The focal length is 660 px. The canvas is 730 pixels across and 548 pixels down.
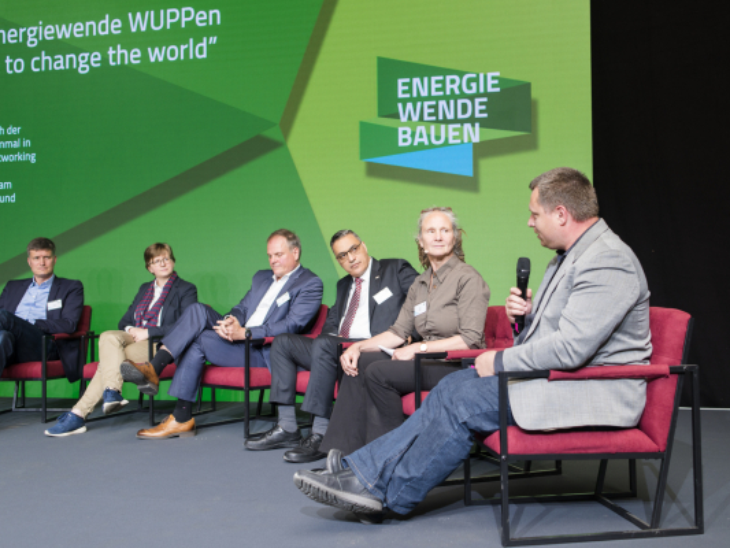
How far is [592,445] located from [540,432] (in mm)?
159

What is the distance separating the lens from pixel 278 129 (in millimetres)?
4828

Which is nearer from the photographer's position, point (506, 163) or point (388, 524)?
point (388, 524)

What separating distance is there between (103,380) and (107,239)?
61.6 inches

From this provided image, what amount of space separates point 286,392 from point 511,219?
198 cm

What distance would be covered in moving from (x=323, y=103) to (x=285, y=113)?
30 cm

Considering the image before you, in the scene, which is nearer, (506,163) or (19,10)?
(506,163)

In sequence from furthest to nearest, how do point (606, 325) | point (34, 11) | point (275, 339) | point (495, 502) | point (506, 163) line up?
point (34, 11) > point (506, 163) > point (275, 339) > point (495, 502) > point (606, 325)

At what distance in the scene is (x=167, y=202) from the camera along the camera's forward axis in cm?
501

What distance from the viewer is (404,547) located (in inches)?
75.7

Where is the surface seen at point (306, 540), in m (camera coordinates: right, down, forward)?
(-0.18, 0.81, 2.00)

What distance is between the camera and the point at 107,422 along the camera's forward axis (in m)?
4.13

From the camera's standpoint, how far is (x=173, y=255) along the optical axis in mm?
4548

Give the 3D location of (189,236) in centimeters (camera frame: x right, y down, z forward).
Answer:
(-132, -28, 497)

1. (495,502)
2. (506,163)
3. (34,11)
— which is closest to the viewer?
(495,502)

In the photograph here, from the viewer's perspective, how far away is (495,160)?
441 cm

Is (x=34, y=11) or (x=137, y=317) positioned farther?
(x=34, y=11)

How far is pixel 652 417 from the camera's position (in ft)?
6.42

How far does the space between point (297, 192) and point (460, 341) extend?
2.37m

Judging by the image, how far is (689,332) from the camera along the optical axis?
201 centimetres

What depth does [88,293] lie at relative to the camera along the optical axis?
514 cm

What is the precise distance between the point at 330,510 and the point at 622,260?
1282 mm

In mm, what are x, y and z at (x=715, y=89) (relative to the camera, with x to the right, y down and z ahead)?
(2278, -1197, 4234)
